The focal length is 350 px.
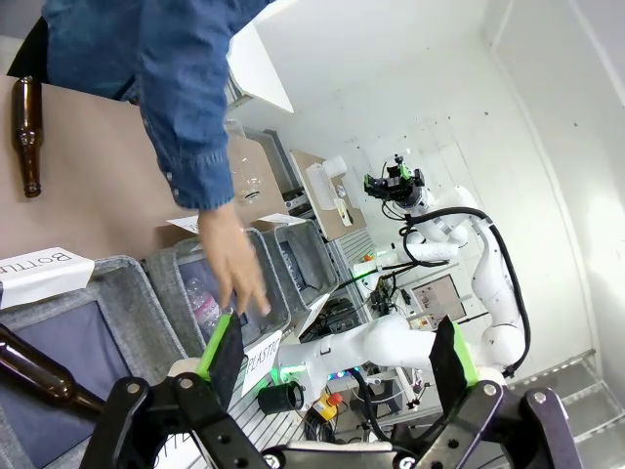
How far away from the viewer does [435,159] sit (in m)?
2.976

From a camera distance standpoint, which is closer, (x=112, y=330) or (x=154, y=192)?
(x=112, y=330)

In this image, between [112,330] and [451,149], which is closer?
[112,330]

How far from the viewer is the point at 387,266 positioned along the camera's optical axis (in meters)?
2.019

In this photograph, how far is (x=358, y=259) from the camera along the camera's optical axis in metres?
2.149

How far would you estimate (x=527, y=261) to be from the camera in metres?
2.754

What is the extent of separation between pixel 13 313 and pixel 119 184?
0.977 ft

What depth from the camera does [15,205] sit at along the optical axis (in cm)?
35.9

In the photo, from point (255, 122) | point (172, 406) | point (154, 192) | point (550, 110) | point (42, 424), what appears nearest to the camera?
point (172, 406)

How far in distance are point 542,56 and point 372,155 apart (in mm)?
1773

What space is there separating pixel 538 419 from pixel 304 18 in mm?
2534

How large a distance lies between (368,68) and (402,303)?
207.4 centimetres

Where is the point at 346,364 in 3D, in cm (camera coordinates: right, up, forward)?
(11.3, -33.3, 92.0)

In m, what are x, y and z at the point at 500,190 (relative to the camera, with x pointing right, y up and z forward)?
(1.738, 0.463, 2.798)

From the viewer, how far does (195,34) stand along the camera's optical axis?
35.2 cm

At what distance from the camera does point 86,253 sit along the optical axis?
0.447 meters

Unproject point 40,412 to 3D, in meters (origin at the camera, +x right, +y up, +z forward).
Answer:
(-0.302, -0.195, 0.290)

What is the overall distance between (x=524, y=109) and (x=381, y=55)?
139.4 cm

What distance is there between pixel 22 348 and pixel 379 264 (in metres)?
1.893

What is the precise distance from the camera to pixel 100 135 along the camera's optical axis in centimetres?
53.2

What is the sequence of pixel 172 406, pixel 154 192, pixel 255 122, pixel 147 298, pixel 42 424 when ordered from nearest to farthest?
pixel 172 406
pixel 42 424
pixel 147 298
pixel 154 192
pixel 255 122

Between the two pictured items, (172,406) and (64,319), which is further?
(64,319)

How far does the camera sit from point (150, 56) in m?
0.357
